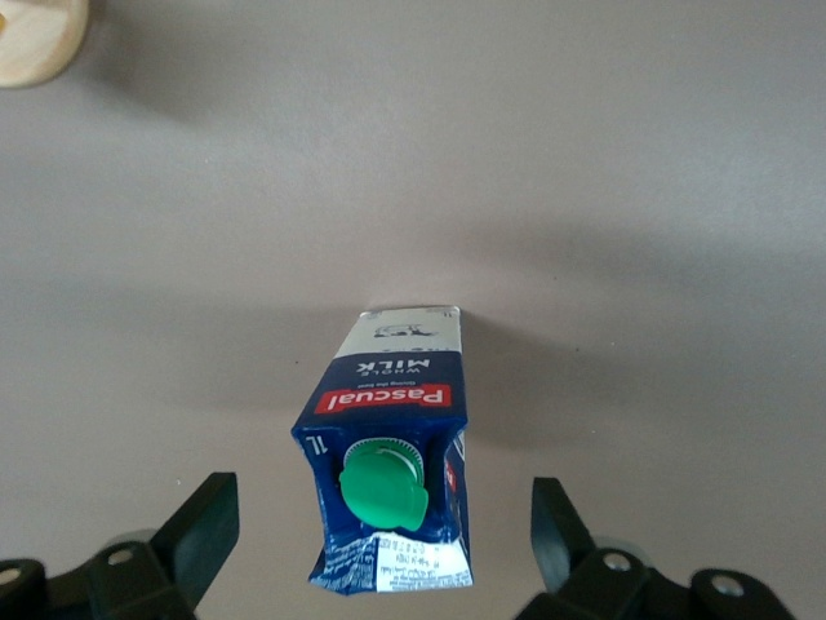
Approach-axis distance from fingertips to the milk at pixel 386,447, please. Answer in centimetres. 2.1 centimetres
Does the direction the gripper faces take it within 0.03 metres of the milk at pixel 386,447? yep
